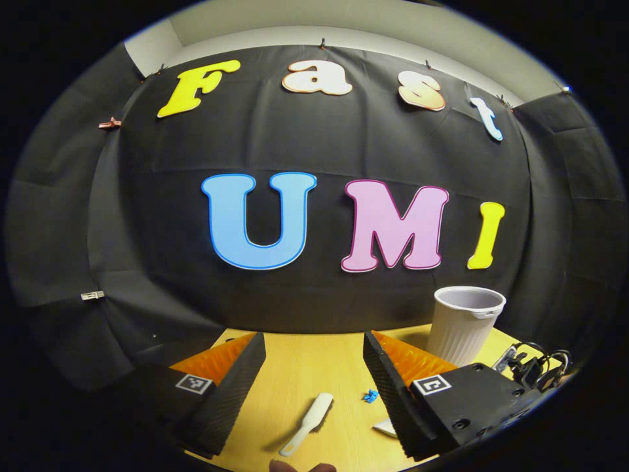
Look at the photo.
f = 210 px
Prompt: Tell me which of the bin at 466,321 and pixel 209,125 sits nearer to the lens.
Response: the bin at 466,321

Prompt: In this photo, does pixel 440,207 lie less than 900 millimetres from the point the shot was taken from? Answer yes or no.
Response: yes

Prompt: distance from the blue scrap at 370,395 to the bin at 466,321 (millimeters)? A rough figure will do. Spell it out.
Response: three hundred twenty-two millimetres

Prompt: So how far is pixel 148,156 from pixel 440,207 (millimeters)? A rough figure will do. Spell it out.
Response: nine hundred forty-three millimetres

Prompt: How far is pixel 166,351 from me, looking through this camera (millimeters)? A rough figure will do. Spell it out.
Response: five hundred twenty millimetres

